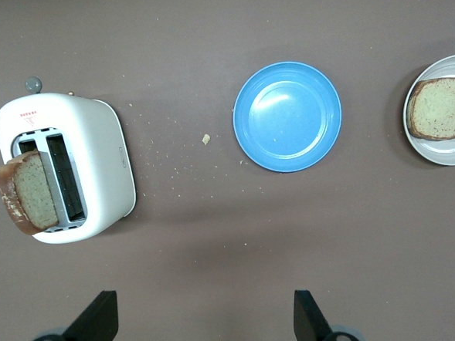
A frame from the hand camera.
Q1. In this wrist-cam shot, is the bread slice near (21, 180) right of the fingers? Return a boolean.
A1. False

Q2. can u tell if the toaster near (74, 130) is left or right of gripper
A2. left

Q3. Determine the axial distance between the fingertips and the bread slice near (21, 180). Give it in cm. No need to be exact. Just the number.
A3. 22

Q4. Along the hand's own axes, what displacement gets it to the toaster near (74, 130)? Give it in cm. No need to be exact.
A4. 20 left, 11 up and 27 forward

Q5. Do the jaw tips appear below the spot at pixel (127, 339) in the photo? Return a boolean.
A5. False

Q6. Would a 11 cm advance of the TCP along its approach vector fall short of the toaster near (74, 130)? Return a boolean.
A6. True

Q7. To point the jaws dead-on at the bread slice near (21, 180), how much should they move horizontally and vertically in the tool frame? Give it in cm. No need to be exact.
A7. 25 left and 5 up

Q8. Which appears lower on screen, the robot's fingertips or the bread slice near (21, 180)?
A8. The robot's fingertips

